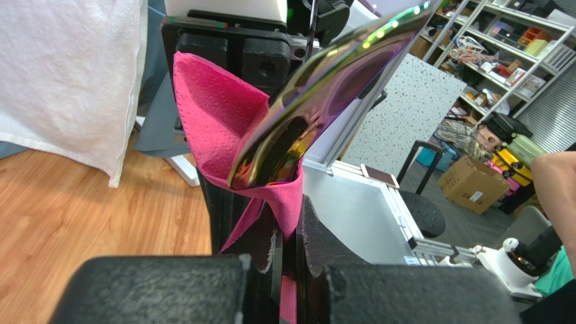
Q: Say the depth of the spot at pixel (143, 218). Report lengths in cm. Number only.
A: 53.8
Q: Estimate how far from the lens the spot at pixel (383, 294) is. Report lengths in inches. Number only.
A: 1.2
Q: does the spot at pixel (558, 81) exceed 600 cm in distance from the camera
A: No.
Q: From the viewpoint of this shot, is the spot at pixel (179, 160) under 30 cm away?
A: No.
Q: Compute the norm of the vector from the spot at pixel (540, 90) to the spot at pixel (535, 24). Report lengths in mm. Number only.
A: 877
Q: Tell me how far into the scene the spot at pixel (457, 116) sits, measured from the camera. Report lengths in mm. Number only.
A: 4114
